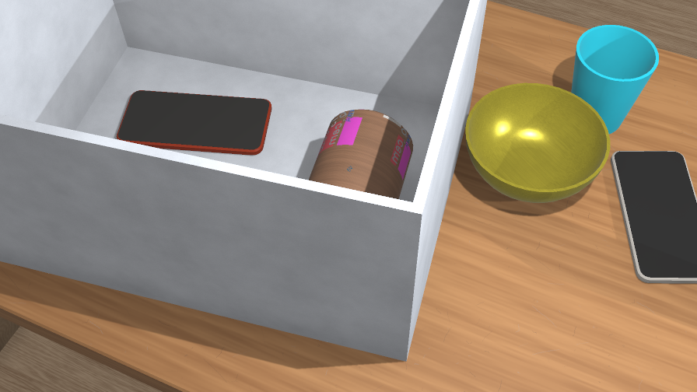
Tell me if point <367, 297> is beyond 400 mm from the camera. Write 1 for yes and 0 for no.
1

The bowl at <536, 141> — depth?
821 mm.

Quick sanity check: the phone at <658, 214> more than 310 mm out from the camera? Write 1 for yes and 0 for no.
1

